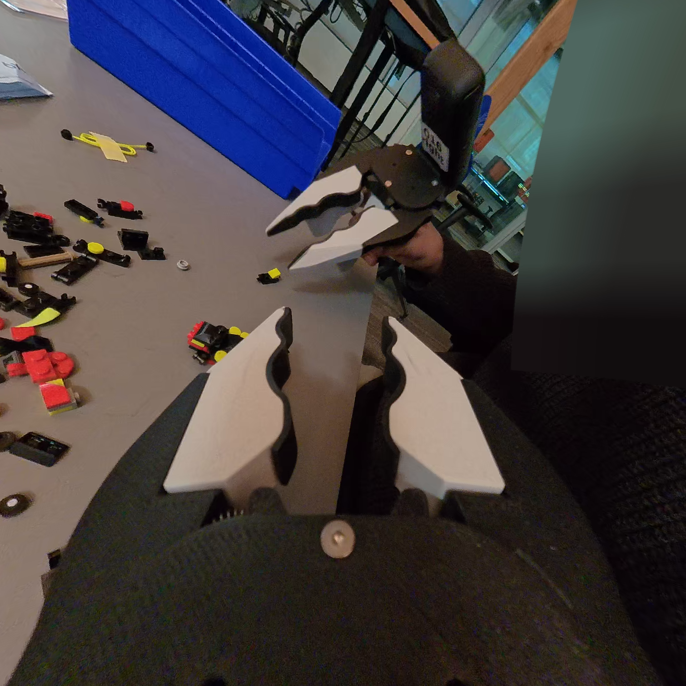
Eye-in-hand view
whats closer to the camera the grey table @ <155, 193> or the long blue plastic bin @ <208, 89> The grey table
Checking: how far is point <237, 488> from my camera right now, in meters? 0.063 meters
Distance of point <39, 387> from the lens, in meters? 0.137 meters
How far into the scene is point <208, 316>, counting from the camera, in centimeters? 21.7 centimeters
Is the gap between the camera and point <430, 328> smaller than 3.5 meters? Yes
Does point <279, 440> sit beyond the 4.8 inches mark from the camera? No
